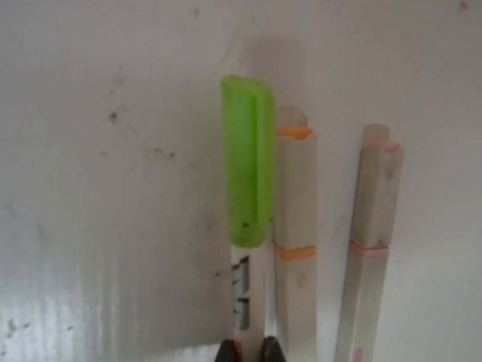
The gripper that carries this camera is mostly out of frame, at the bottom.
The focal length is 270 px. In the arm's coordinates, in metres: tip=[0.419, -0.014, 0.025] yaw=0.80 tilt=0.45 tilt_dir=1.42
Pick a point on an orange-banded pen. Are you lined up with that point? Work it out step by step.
Orange-banded pen: at (296, 299)
Spot straight below the gripper: (237, 337)
Gap right in the image ≈ 0.021 m
Gap up in the image ≈ 0.015 m
Image right, in the arm's axes = (cos(yaw), sin(yaw)) = (cos(0.80), sin(0.80)) = (0.697, 0.717)
Image up, in the arm's axes = (-sin(yaw), cos(yaw)) = (-0.717, 0.697)
Move = gap right × image right + gap up × image up = 0.021 × (0.697, 0.717) + 0.015 × (-0.717, 0.697) = (0.004, 0.026) m
Goal = tip + move = (0.419, -0.014) + (0.004, 0.026) = (0.423, 0.012) m
Distance to move = √(0.004² + 0.026²) = 0.026 m
Lined up (within 0.02 m)? 0.026 ≥ 0.02, so no
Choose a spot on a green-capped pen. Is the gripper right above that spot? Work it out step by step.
Green-capped pen: at (245, 291)
Spot straight below the gripper: (237, 337)
Gap right in the image ≈ -0.002 m
Gap up in the image ≈ 0.027 m
Image right, in the arm's axes = (cos(yaw), sin(yaw)) = (cos(0.80), sin(0.80)) = (0.697, 0.717)
Image up, in the arm's axes = (-sin(yaw), cos(yaw)) = (-0.717, 0.697)
Move = gap right × image right + gap up × image up = -0.002 × (0.697, 0.717) + 0.027 × (-0.717, 0.697) = (-0.021, 0.017) m
Goal = tip + move = (0.419, -0.014) + (-0.021, 0.017) = (0.398, 0.003) m
Distance to move = √((-0.021)² + 0.017²) = 0.027 m
Lined up (within 0.02 m)? 0.027 ≥ 0.02, so no
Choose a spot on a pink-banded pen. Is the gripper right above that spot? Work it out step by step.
Pink-banded pen: at (361, 299)
Spot straight below the gripper: (237, 337)
Gap right in the image ≈ 0.052 m
Gap up in the image ≈ 0.007 m
Image right, in the arm's axes = (cos(yaw), sin(yaw)) = (cos(0.80), sin(0.80)) = (0.697, 0.717)
Image up, in the arm's axes = (-sin(yaw), cos(yaw)) = (-0.717, 0.697)
Move = gap right × image right + gap up × image up = 0.052 × (0.697, 0.717) + 0.007 × (-0.717, 0.697) = (0.031, 0.042) m
Goal = tip + move = (0.419, -0.014) + (0.031, 0.042) = (0.450, 0.028) m
Distance to move = √(0.031² + 0.042²) = 0.052 m
Lined up (within 0.02 m)? 0.052 ≥ 0.02, so no
